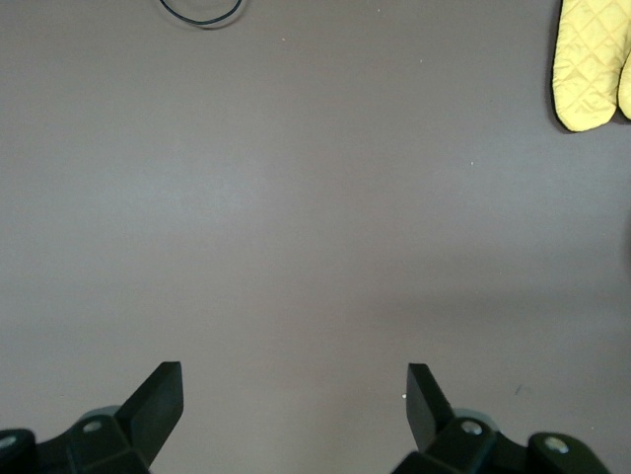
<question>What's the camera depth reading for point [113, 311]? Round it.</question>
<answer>From where the picture was taken, point [113, 311] is about 63 centimeters away.</answer>
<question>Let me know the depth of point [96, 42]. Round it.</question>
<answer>The distance between the lens and point [96, 42] is 60 centimeters.</answer>
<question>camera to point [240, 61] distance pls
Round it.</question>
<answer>In camera coordinates, point [240, 61] has a depth of 60 centimeters.</answer>
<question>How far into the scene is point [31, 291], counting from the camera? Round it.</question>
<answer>The photo places point [31, 291] at a depth of 63 centimeters.</answer>
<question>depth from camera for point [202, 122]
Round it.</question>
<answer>The photo places point [202, 122] at a depth of 61 centimeters.</answer>
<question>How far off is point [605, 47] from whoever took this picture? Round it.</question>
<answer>The estimated depth of point [605, 47] from the camera is 58 centimeters.</answer>
